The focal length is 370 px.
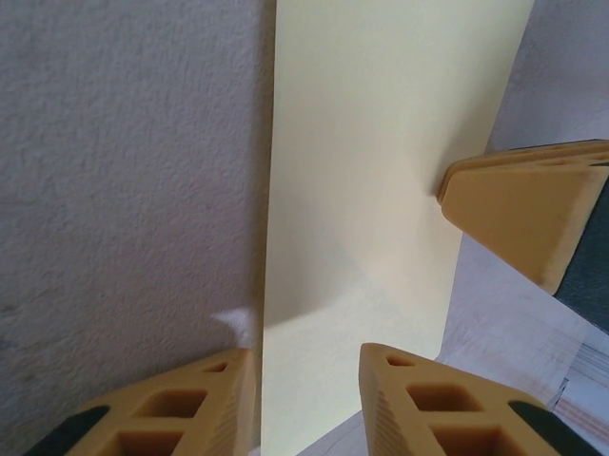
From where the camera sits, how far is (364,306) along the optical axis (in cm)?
12.5

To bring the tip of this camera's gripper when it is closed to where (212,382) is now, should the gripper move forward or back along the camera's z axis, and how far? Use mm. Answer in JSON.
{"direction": "back", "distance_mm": 21}

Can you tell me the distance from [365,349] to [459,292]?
105 mm

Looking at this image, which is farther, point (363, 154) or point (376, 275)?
point (376, 275)

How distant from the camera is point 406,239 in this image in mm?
127

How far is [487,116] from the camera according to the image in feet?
0.429

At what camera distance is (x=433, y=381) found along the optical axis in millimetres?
71

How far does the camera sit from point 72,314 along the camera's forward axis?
65mm

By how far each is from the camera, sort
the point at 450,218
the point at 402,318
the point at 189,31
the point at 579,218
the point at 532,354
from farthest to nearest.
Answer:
the point at 532,354, the point at 402,318, the point at 450,218, the point at 579,218, the point at 189,31

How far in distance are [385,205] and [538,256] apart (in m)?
0.043

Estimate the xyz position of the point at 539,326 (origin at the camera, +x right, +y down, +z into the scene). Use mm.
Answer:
(205, 87, 316)

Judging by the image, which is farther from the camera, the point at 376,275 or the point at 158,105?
the point at 376,275

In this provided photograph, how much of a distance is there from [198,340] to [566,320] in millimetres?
444

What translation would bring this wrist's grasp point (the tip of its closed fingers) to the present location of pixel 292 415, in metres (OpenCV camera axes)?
(-0.004, 0.029, 0.028)

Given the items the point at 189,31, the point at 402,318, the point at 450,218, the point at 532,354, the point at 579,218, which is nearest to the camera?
the point at 189,31

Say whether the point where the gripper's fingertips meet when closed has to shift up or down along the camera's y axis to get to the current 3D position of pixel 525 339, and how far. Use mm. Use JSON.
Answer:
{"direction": "down", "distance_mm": 60}

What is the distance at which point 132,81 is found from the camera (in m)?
0.058

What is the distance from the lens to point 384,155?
103mm

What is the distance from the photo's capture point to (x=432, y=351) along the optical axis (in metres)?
0.180

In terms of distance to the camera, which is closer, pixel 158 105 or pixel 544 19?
pixel 158 105

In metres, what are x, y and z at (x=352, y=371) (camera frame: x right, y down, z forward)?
(0.019, 0.054, 0.137)

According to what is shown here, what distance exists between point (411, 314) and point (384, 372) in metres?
0.082

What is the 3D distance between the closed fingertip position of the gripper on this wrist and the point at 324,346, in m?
0.027

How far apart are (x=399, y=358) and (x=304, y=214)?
0.130ft

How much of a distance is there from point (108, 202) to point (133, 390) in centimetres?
3.6

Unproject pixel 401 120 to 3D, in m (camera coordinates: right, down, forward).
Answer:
(0.028, -0.029, 0.102)

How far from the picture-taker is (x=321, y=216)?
9.6cm
